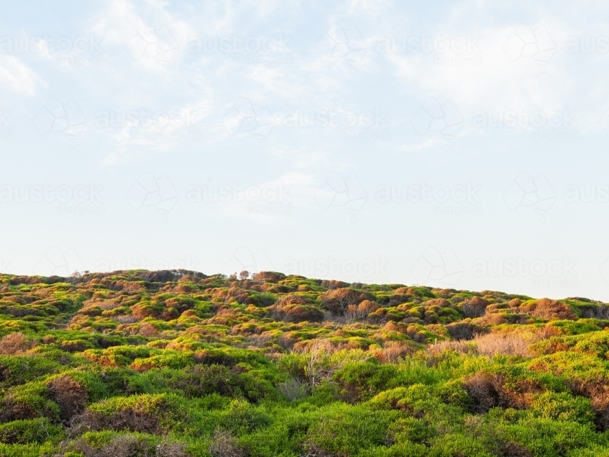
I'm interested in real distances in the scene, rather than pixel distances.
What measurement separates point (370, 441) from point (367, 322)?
25508mm

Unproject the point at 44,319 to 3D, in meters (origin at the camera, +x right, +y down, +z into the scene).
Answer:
(-16.48, 5.78, 29.45)

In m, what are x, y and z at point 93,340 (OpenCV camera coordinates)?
(-8.93, 4.74, 19.72)

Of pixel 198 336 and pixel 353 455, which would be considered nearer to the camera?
pixel 353 455

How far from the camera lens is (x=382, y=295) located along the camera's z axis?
44.4 metres

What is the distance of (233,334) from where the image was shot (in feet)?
85.8

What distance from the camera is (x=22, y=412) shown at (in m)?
9.22

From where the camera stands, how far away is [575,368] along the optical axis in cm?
1119

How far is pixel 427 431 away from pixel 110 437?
5.78m

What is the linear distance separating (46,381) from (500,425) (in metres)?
9.47

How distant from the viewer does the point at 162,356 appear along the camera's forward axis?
14098mm

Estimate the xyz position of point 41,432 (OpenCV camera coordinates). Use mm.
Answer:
(-4913, 3817, 8688)

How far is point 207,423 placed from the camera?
31.3ft

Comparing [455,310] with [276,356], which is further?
[455,310]

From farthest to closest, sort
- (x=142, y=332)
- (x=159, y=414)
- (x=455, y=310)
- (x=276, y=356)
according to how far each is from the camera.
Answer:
1. (x=455, y=310)
2. (x=142, y=332)
3. (x=276, y=356)
4. (x=159, y=414)

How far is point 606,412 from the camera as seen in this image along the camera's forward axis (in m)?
9.56

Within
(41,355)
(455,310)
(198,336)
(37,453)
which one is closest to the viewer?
(37,453)

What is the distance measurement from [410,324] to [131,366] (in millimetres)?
18302

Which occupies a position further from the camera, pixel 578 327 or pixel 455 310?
pixel 455 310

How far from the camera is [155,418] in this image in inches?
365

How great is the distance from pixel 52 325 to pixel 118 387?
19.9 metres

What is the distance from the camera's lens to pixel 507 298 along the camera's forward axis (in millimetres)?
47632

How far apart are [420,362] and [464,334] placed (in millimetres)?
14181
